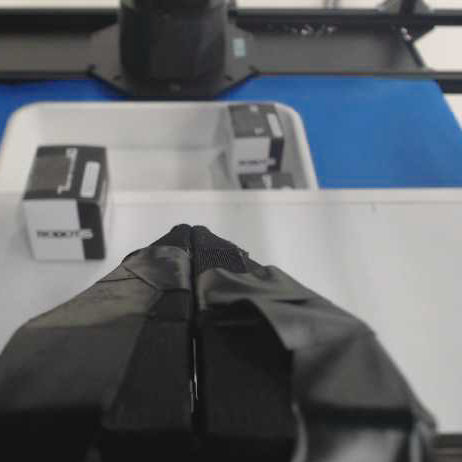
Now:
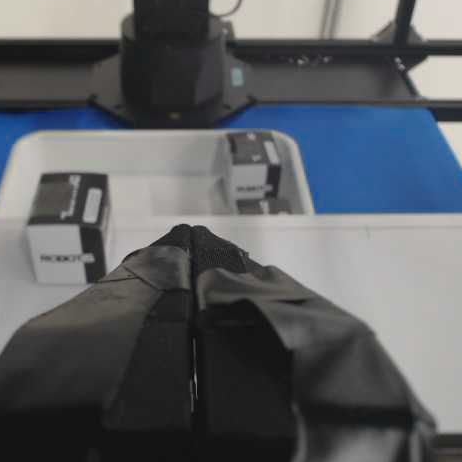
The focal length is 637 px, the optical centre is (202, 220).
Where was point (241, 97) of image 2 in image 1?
[243, 68]
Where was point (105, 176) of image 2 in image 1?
[103, 149]
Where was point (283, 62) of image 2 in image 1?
[286, 32]
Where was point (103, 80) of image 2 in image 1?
[101, 50]
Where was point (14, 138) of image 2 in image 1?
[10, 110]
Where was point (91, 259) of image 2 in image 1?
[89, 235]
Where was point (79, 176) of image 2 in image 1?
[76, 149]
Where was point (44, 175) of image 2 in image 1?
[41, 148]
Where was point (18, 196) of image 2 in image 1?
[15, 169]
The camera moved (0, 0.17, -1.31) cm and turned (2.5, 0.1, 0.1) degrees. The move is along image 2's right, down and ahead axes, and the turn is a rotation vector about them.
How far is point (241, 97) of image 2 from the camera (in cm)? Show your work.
Match in image 1: (243, 68)
Lens distortion: small
With the camera's turn undone = (243, 68) rotated by (-2.5, -0.1, -0.1) degrees = (241, 97)
Shift in x = 241 − 241 = 0 px, too small to triangulate
Depth by eye ≈ 81.8 cm
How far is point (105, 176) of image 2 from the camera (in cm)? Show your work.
Match in image 1: (103, 149)
Lens distortion: small
With the camera's turn undone = (103, 149) rotated by (-2.5, -0.1, -0.1) degrees = (102, 177)
Shift in x = 102 − 105 = -3 px, too small to triangulate
Depth by eye ≈ 47.3 cm
